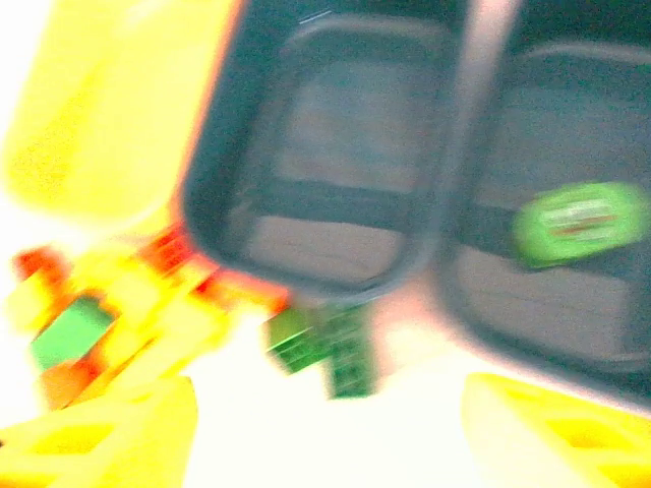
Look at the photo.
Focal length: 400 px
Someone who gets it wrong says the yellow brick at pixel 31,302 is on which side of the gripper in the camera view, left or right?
Right.

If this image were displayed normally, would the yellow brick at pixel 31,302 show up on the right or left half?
Left.

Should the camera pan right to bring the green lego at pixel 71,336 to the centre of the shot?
No.

